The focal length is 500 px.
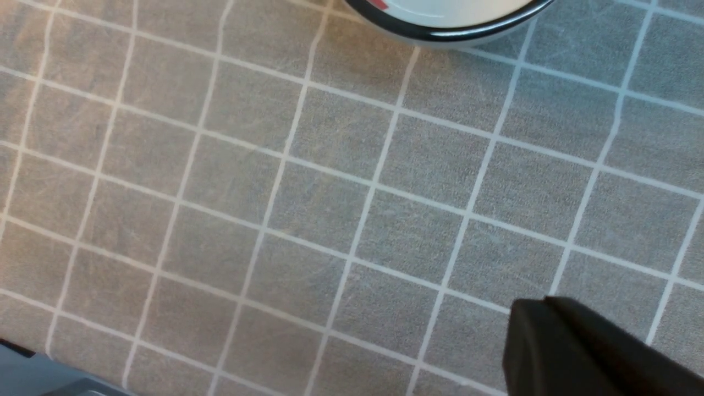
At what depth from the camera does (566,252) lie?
23.7 cm

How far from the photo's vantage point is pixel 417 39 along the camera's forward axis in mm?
192

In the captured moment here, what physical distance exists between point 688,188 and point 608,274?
53 mm

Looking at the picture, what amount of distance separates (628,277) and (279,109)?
0.614 ft

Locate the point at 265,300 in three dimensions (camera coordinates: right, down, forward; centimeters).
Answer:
(-4.9, 4.8, 25.8)

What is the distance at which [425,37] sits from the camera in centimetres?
19.1

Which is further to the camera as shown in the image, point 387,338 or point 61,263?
point 61,263

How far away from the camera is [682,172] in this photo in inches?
9.05

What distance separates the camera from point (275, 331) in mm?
258

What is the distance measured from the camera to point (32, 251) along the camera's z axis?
27.6cm

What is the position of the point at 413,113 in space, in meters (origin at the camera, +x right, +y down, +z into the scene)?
(0.026, -0.046, 0.245)

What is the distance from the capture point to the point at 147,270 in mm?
267

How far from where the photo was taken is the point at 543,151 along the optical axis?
0.779ft

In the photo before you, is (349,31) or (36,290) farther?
(36,290)

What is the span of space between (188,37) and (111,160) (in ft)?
0.25

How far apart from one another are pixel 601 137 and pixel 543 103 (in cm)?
3.1

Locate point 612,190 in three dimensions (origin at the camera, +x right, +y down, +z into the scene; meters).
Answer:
(0.117, -0.008, 0.234)

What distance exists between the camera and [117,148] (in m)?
0.27

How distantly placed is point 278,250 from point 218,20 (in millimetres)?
122

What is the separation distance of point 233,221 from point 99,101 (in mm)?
97

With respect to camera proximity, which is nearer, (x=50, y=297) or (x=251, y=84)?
(x=251, y=84)
